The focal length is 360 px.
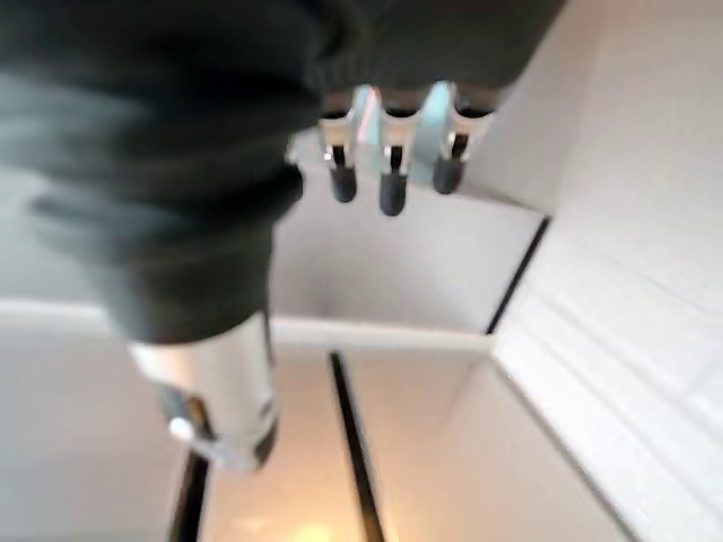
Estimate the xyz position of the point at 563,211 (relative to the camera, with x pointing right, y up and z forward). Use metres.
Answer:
(0.607, 0.213, 0.994)

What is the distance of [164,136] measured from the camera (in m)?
0.067

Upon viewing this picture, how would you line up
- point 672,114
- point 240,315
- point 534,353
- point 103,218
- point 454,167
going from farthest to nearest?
point 534,353 → point 672,114 → point 454,167 → point 240,315 → point 103,218

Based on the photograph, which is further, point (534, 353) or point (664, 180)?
point (534, 353)

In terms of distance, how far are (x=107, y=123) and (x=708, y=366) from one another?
3.093ft

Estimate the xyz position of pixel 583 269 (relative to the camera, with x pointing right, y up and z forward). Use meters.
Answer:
(0.614, 0.049, 0.920)

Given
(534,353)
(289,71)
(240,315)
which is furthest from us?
(534,353)

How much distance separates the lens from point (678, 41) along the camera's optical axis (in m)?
0.742

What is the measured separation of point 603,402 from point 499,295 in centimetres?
40.7

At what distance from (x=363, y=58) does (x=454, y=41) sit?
17 millimetres

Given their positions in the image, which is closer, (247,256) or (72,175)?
(72,175)

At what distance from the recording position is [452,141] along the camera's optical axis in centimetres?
14.3

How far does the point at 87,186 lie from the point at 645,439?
1.006 m

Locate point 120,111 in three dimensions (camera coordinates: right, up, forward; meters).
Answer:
(-0.040, 0.032, 0.064)

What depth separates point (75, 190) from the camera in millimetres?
86

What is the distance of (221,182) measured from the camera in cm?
8.4

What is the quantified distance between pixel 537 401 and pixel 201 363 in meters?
1.088

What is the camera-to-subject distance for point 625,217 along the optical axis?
2.723 ft

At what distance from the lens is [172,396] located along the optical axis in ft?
0.518

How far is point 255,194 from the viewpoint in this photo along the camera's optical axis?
87 mm

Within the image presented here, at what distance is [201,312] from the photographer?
0.417ft

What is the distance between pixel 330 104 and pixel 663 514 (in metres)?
0.985

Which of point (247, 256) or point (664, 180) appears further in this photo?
point (664, 180)
